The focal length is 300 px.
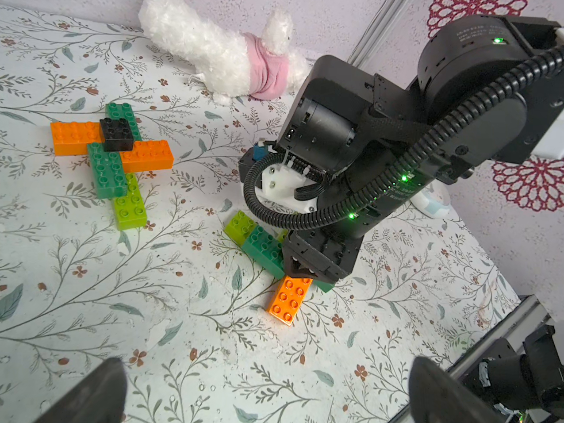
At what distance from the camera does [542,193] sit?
64.6 cm

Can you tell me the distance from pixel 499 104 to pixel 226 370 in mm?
319

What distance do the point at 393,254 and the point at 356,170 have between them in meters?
0.347

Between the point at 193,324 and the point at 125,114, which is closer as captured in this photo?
the point at 193,324

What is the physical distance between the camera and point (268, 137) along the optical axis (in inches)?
21.43

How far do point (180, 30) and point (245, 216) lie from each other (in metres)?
0.275

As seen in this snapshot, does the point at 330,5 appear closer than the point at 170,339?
No

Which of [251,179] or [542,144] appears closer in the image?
[542,144]

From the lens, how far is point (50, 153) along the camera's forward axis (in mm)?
352

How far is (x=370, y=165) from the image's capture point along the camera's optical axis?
22.5 centimetres

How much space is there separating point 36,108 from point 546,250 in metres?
0.953

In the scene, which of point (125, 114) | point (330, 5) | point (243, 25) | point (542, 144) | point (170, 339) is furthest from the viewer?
point (330, 5)

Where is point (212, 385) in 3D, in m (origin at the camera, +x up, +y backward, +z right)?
(-0.167, -0.307, -0.073)

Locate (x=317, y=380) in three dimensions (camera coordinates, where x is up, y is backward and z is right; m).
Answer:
(-0.188, -0.360, 0.041)

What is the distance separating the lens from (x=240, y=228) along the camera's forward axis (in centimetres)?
39.6

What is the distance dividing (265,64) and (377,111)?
37.2 centimetres

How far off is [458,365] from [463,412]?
1.619 feet

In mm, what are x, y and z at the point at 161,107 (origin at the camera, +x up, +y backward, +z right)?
(158, -469, -196)

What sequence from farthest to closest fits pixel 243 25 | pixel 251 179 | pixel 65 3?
1. pixel 243 25
2. pixel 65 3
3. pixel 251 179

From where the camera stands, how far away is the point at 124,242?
1.114ft

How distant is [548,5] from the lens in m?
0.589

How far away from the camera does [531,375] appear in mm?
398

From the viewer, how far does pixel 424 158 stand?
0.185 m
